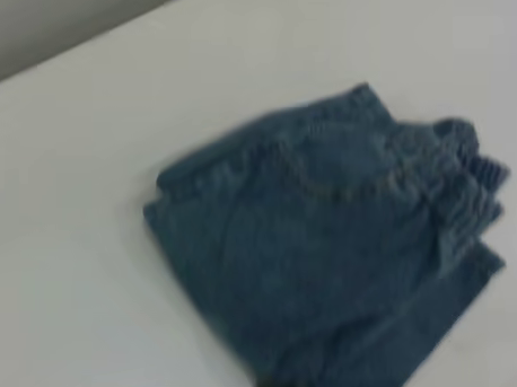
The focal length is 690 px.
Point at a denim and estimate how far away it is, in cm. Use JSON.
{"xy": [325, 225], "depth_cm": 57.8}
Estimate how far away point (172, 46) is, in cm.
68.9
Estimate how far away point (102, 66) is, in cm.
68.1
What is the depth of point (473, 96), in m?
0.672
